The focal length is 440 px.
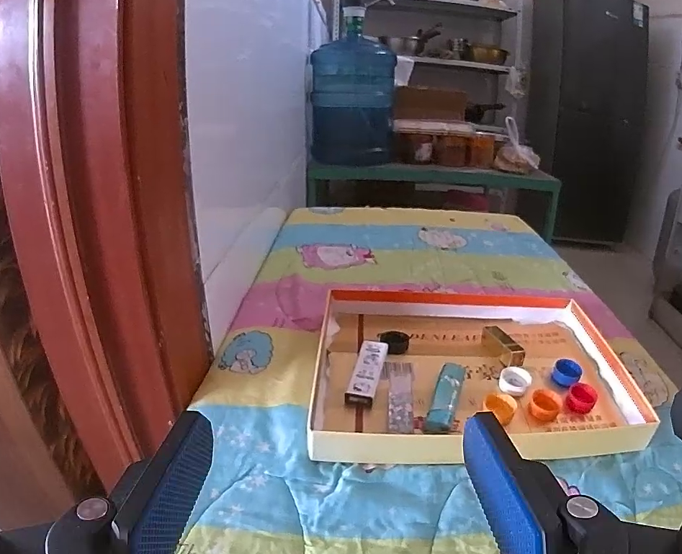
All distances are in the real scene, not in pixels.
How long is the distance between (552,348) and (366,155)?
1.014m

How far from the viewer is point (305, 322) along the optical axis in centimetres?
50.0

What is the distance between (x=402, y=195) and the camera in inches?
80.95

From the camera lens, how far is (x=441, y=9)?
7.062 feet

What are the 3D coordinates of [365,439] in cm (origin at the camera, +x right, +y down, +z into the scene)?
(1.7, 11.4, 30.0)

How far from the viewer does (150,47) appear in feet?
0.881

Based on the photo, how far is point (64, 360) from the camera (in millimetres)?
349

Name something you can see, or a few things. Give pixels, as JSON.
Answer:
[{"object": "clear barcoded strip", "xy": [398, 400]}]

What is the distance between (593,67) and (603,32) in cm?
21.2

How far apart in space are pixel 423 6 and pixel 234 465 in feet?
8.313

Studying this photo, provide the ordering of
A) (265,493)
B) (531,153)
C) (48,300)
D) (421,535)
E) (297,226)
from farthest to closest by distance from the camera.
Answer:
1. (531,153)
2. (297,226)
3. (48,300)
4. (265,493)
5. (421,535)

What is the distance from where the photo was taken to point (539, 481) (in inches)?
3.24

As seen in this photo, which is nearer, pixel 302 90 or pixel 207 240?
pixel 207 240

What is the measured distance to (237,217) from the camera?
529 millimetres

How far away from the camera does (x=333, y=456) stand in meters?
0.311

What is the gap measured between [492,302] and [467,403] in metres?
0.165

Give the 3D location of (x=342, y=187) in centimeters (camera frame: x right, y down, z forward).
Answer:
(0.7, -42.6, 209.6)

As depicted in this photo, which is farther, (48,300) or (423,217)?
(423,217)
